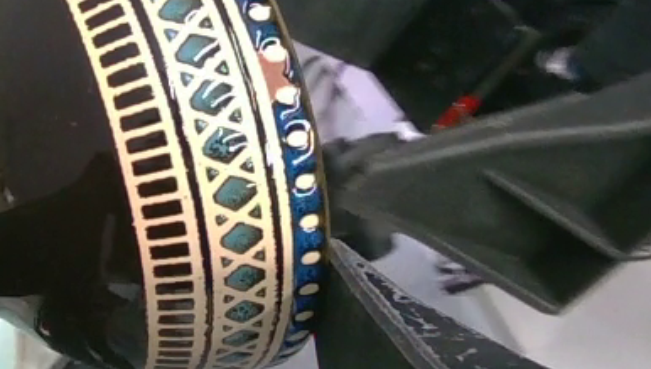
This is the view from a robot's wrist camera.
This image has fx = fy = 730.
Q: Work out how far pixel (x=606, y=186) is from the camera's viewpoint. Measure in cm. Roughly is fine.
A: Roughly 20 cm from the viewpoint.
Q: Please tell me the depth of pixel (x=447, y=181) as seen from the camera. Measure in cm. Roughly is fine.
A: 18 cm or so.
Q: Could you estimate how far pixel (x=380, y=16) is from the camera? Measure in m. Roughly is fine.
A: Pixel (x=380, y=16) sits about 0.27 m away.
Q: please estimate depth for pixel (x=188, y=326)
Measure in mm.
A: Pixel (x=188, y=326) sits about 123 mm away.
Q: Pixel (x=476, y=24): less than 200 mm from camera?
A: Nope.
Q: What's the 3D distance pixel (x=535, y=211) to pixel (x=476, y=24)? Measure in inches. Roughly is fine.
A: It's about 3 in.
